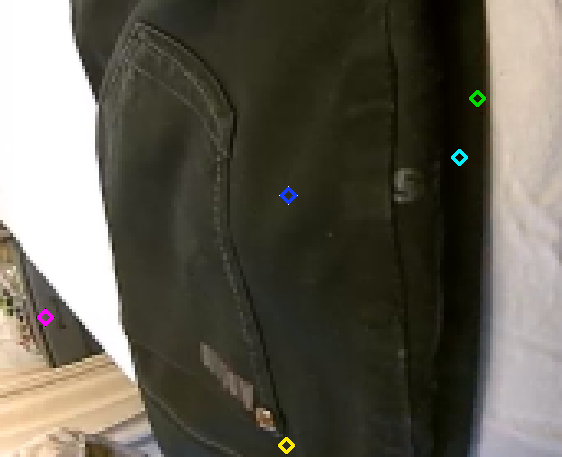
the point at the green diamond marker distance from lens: 11.8 cm
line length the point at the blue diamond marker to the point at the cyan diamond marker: 6.1 cm
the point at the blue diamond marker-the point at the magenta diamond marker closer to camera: The point at the blue diamond marker
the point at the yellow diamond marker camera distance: 21.1 cm
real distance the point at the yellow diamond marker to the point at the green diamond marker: 17.1 cm
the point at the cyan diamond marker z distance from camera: 12.7 cm
